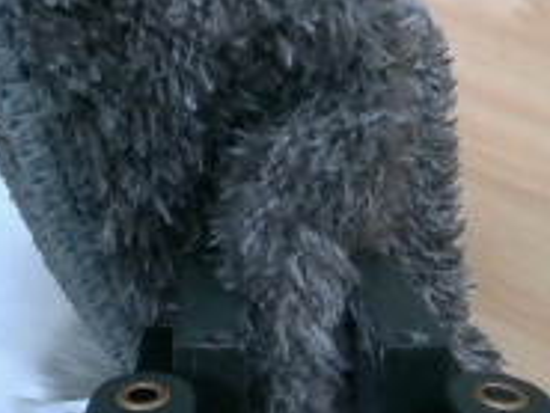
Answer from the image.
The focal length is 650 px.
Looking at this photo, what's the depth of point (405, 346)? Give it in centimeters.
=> 7 cm.
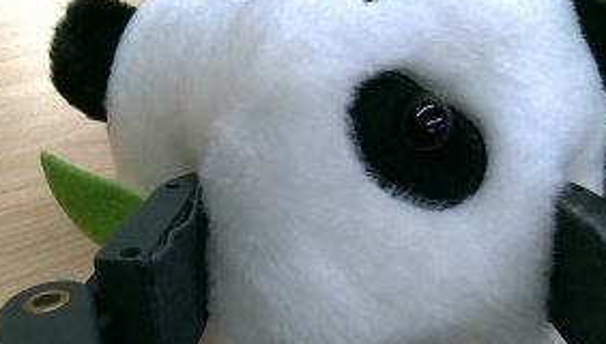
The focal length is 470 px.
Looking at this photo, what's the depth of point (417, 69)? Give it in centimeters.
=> 7 cm.
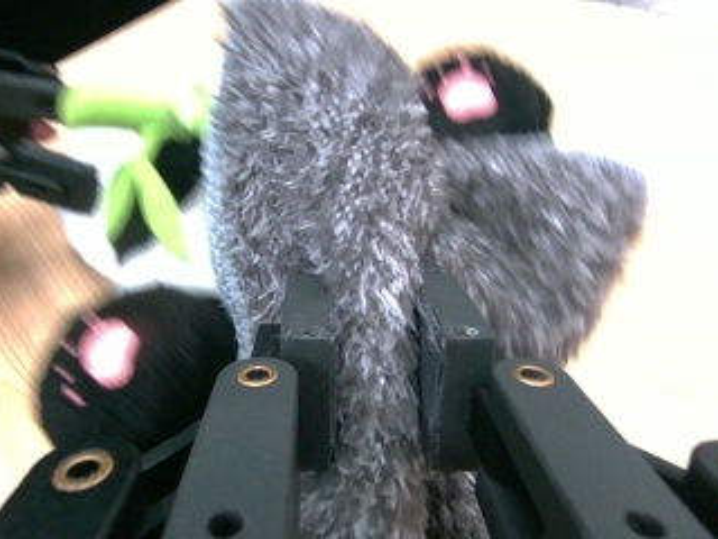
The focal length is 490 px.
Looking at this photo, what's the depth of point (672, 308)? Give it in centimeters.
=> 22 cm.
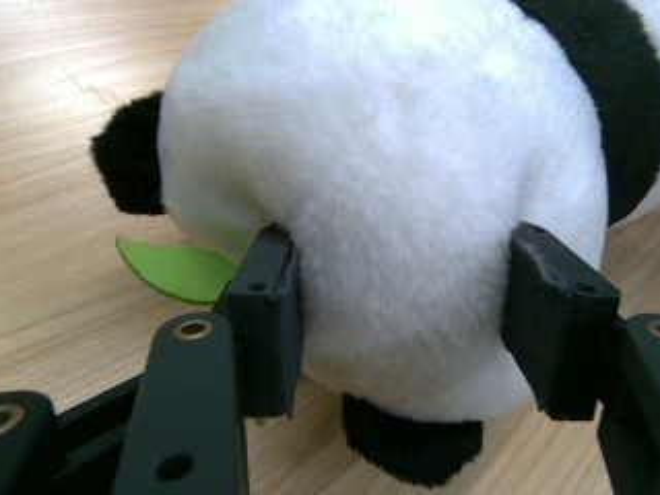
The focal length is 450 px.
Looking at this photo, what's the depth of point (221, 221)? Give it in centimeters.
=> 11 cm.
